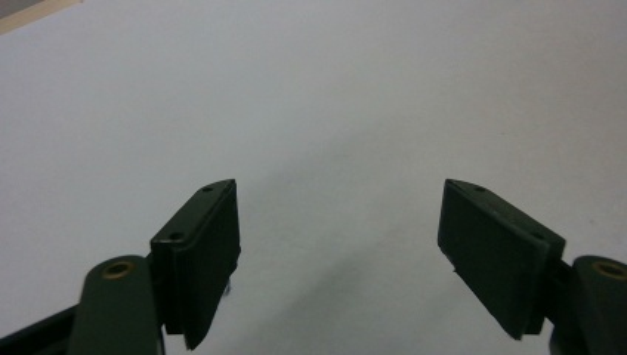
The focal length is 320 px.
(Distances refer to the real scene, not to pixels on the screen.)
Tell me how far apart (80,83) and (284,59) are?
16.4cm

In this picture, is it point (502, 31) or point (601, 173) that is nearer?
point (601, 173)

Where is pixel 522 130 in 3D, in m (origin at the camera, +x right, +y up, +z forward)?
(0.114, 0.026, 0.174)

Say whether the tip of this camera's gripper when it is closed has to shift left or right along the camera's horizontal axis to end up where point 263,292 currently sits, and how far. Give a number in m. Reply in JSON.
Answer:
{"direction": "left", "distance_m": 0.033}

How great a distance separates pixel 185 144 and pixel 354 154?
10.6 centimetres

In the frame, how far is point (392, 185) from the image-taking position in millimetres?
167

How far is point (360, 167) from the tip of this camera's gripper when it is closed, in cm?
6.5

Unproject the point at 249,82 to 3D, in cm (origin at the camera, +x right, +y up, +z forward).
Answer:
(-4.5, 6.7, 22.5)

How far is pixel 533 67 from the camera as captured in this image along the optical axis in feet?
0.650

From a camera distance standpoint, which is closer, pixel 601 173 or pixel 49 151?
pixel 601 173

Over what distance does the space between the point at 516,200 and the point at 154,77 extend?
0.823 feet

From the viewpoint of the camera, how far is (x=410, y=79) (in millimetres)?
205

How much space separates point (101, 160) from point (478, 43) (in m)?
0.261

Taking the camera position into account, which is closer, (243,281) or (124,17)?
(243,281)

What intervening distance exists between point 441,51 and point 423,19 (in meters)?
0.038

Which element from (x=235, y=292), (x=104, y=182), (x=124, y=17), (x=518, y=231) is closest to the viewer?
(x=518, y=231)

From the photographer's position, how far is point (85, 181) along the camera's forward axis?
0.197m

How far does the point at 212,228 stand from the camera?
81 millimetres

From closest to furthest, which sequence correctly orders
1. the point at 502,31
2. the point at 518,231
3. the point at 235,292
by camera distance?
the point at 518,231, the point at 235,292, the point at 502,31

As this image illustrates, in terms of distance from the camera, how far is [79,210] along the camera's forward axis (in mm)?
187

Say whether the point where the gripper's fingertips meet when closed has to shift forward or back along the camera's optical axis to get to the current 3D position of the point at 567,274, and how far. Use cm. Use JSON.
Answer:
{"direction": "back", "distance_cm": 4.7}

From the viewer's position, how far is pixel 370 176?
172 millimetres

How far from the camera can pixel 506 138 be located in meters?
0.173

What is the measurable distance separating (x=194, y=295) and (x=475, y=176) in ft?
0.476

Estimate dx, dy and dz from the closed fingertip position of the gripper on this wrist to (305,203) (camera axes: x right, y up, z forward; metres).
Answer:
(-0.014, -0.006, 0.056)

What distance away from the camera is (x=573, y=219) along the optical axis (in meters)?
0.145

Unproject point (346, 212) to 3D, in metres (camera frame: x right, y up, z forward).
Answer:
(0.017, -0.017, 0.163)
